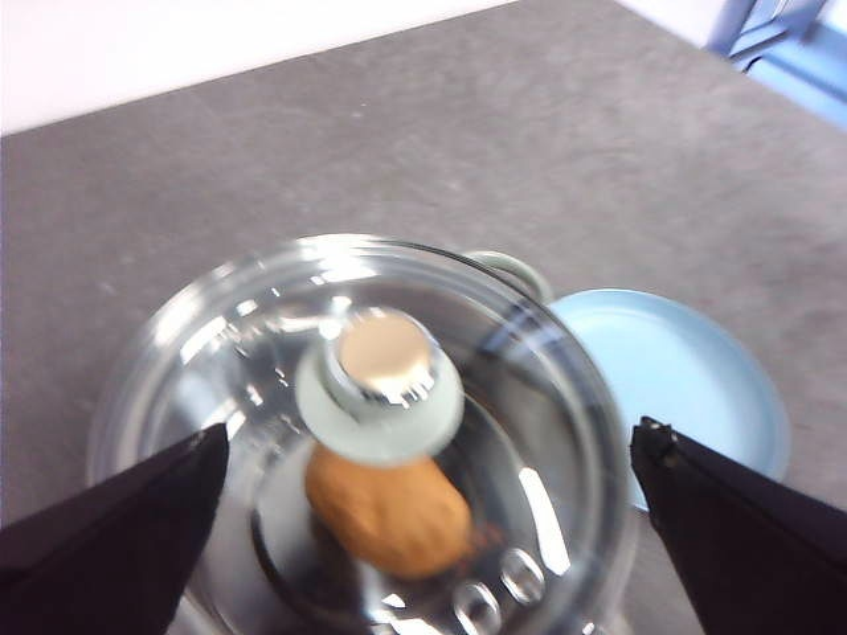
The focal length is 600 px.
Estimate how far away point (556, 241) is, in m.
0.586
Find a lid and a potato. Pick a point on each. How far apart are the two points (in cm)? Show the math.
Lid: at (240, 344), depth ≈ 32.5 cm
Potato: at (387, 513), depth ≈ 29.5 cm
Offset in the image plane ≈ 11.6 cm
Depth offset = 32.5 − 29.5 = 3.0 cm
Straight-line distance = √(offset in the image plane² + depth offset²) = √(11.6² + 3.0²) = 12.0 cm
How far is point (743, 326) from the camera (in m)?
0.548
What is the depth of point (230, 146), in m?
0.611
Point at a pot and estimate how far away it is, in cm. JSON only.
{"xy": [359, 451], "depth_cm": 24.5}
